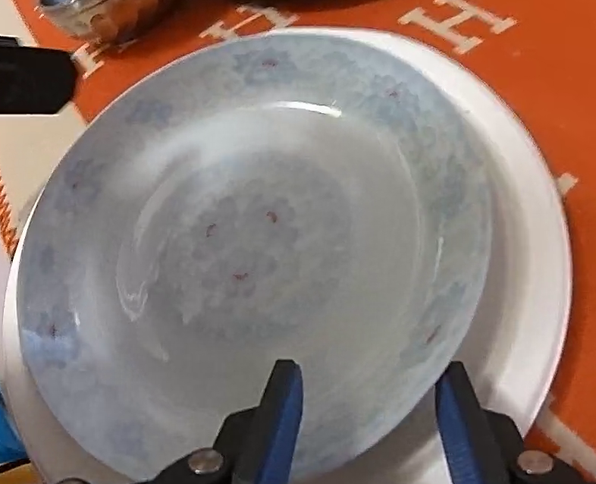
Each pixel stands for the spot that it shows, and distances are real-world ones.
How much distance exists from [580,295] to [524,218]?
3.4 cm

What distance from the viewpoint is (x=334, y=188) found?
0.573ft

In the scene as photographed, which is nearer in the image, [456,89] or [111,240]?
[456,89]

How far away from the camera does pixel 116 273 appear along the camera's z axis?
183 mm

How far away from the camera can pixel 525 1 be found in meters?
0.212

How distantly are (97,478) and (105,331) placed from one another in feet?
0.192

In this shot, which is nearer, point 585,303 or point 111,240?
point 585,303

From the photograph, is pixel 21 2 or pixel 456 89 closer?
pixel 456 89

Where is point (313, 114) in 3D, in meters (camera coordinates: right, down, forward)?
(0.006, -0.054, 0.193)

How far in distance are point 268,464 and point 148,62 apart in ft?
0.817

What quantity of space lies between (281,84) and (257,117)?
0.018m

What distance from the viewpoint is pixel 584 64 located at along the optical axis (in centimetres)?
18.2

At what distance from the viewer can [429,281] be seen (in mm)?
143

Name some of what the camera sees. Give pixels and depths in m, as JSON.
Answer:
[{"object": "patterned plate", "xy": [253, 224], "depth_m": 0.177}, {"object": "white plate", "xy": [526, 216], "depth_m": 0.138}]

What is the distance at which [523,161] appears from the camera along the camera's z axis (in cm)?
14.7

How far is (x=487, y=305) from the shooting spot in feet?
0.430

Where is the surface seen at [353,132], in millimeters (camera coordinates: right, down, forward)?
(22, -44, 184)

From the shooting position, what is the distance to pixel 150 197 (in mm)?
196
